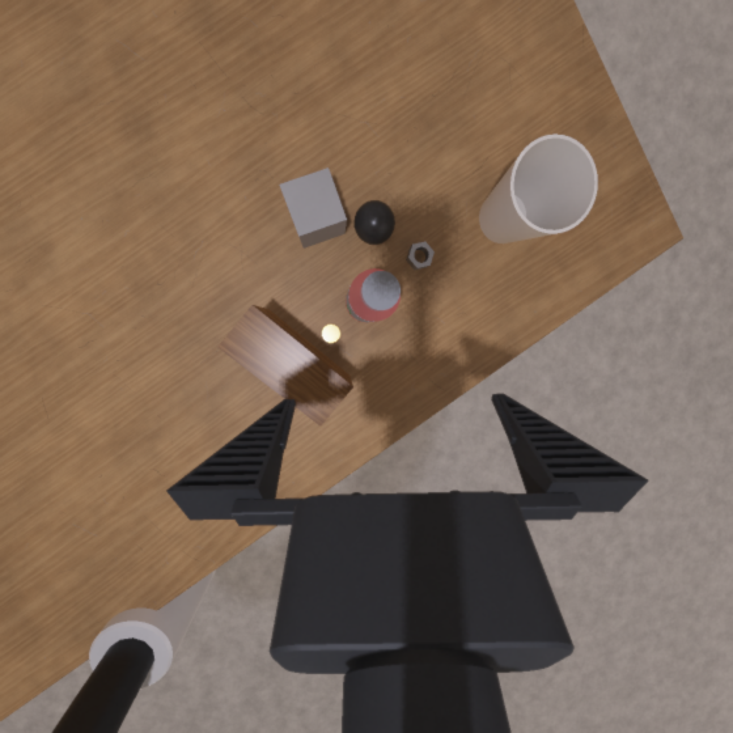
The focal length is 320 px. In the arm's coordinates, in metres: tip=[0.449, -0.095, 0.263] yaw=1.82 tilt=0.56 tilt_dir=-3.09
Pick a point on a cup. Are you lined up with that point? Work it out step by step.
Cup: pixel (541, 191)
Going straight down, the gripper lands at: (359, 359)
Error right in the picture ≈ 0.196 m
Error up in the picture ≈ 0.173 m
Picture right, in the arm's axes = (cos(yaw), sin(yaw)) = (cos(1.82), sin(1.82)) = (-0.247, 0.969)
Picture up, in the arm's axes = (-sin(yaw), cos(yaw)) = (-0.969, -0.247)
Move = error right × picture right + error up × picture up = 0.196 × (-0.247, 0.969) + 0.173 × (-0.969, -0.247) = (-0.216, 0.147) m
Goal = tip + move = (0.449, -0.095) + (-0.216, 0.147) = (0.233, 0.052) m
Distance to move = √((-0.216)² + 0.147²) = 0.261 m
Lined up (within 0.02 m)? 0.261 ≥ 0.02, so no
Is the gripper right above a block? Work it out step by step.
Block: pixel (287, 363)
Going straight down, the gripper lands at: (359, 359)
Error right in the picture ≈ -0.072 m
Error up in the picture ≈ 0.007 m
Picture right, in the arm's axes = (cos(yaw), sin(yaw)) = (cos(1.82), sin(1.82)) = (-0.247, 0.969)
Picture up, in the arm's axes = (-sin(yaw), cos(yaw)) = (-0.969, -0.247)
Move = error right × picture right + error up × picture up = -0.072 × (-0.247, 0.969) + 0.007 × (-0.969, -0.247) = (0.011, -0.071) m
Goal = tip + move = (0.449, -0.095) + (0.011, -0.071) = (0.460, -0.166) m
Distance to move = √(0.011² + (-0.071)²) = 0.072 m
Lined up (within 0.02 m)? 0.072 ≥ 0.02, so no
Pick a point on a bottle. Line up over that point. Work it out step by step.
Bottle: pixel (373, 295)
Going straight down, the gripper lands at: (359, 359)
Error right in the picture ≈ 0.002 m
Error up in the picture ≈ 0.061 m
Picture right, in the arm's axes = (cos(yaw), sin(yaw)) = (cos(1.82), sin(1.82)) = (-0.247, 0.969)
Picture up, in the arm's axes = (-sin(yaw), cos(yaw)) = (-0.969, -0.247)
Move = error right × picture right + error up × picture up = 0.002 × (-0.247, 0.969) + 0.061 × (-0.969, -0.247) = (-0.060, -0.013) m
Goal = tip + move = (0.449, -0.095) + (-0.060, -0.013) = (0.389, -0.108) m
Distance to move = √((-0.060)² + (-0.013)²) = 0.061 m
Lined up before the move (within 0.02 m)? 0.061 ≥ 0.02, so no
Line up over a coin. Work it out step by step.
Coin: pixel (331, 333)
Going straight down, the gripper lands at: (359, 359)
Error right in the picture ≈ -0.031 m
Error up in the picture ≈ 0.032 m
Picture right, in the arm's axes = (cos(yaw), sin(yaw)) = (cos(1.82), sin(1.82)) = (-0.247, 0.969)
Picture up, in the arm's axes = (-sin(yaw), cos(yaw)) = (-0.969, -0.247)
Move = error right × picture right + error up × picture up = -0.031 × (-0.247, 0.969) + 0.032 × (-0.969, -0.247) = (-0.023, -0.038) m
Goal = tip + move = (0.449, -0.095) + (-0.023, -0.038) = (0.426, -0.133) m
Distance to move = √((-0.023)² + (-0.038)²) = 0.044 m
Lined up before the move (within 0.02 m)? 0.044 ≥ 0.02, so no
